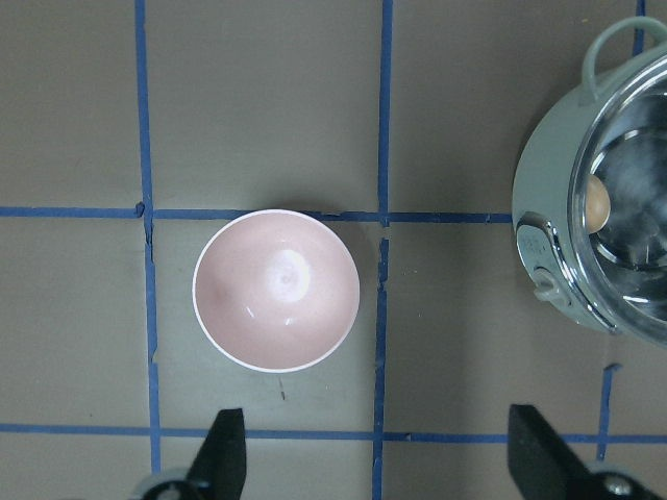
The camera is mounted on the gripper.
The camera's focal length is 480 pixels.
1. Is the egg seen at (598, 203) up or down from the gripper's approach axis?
Up
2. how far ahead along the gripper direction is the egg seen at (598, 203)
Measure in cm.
About 26.3cm
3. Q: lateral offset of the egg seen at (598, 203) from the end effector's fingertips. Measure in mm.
Right: 209mm
